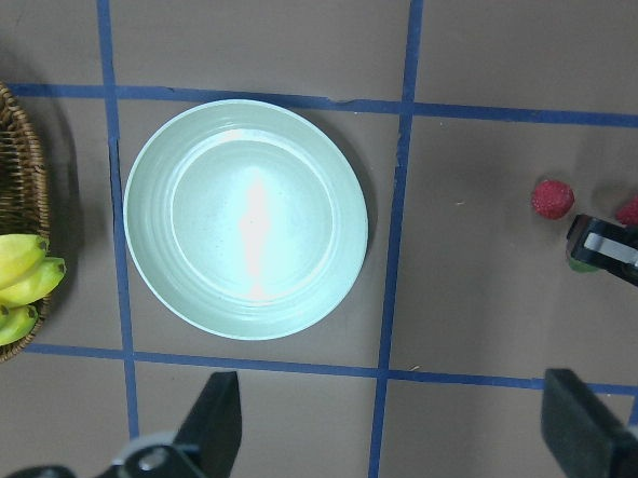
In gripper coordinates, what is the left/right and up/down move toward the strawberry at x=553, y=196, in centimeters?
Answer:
13.4 centimeters to the right and 3.7 centimeters up
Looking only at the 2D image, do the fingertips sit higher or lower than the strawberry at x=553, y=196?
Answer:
Lower
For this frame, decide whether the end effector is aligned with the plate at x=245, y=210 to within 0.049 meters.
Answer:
No
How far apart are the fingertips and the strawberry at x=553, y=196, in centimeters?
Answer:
Around 27.8 centimeters
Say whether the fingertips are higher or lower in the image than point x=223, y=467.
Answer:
Higher
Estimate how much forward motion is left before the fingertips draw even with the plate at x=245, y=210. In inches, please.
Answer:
Around 10.4 inches
